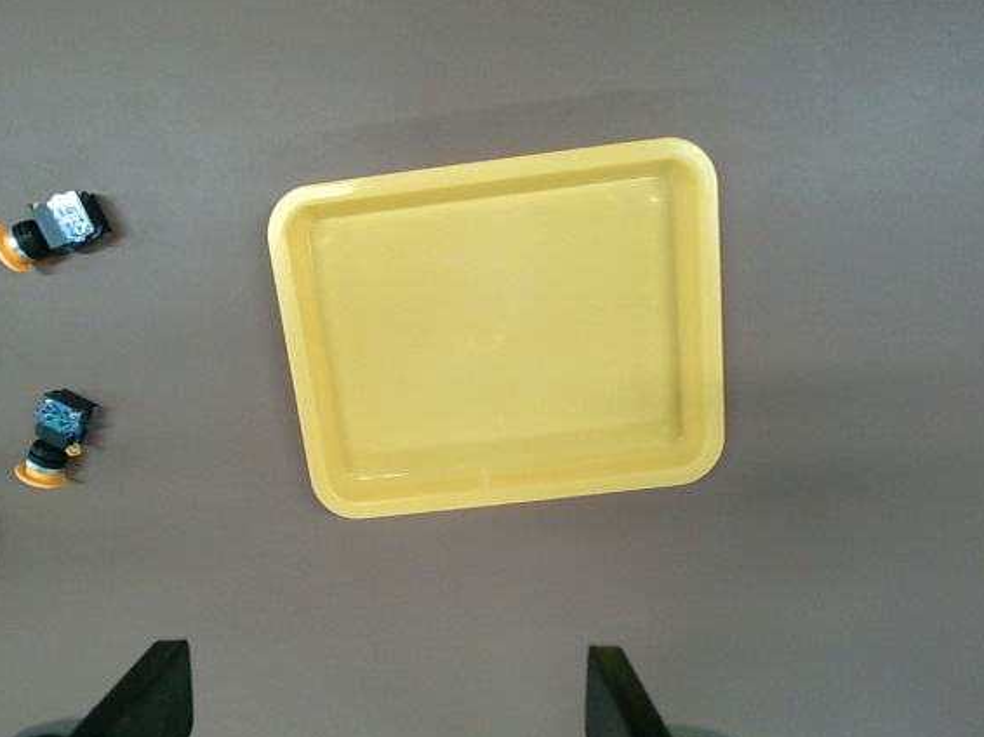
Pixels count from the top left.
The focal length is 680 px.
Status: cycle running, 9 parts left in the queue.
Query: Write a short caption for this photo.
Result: Empty tray beside two small components
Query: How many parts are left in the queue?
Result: 9 parts
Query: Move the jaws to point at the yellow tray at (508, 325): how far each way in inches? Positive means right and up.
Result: [2.7, 3.4]
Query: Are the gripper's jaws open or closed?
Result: Open
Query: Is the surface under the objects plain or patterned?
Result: Plain
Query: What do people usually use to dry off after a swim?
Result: A towel
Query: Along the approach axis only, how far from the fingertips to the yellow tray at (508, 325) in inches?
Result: 15.3
